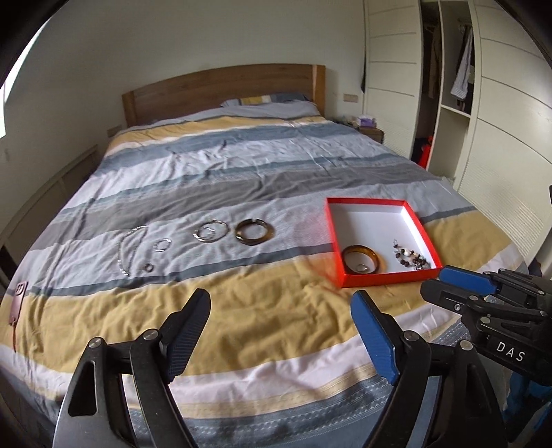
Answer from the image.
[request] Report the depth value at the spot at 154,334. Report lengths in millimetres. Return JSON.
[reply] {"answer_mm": 71}
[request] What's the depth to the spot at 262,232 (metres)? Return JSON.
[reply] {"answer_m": 0.436}
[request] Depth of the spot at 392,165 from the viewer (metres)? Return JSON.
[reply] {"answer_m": 0.736}
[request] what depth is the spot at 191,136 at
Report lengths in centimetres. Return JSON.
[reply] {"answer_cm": 114.4}
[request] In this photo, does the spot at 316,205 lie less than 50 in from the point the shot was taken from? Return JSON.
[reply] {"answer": true}
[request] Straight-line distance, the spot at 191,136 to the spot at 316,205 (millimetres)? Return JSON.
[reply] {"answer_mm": 1056}
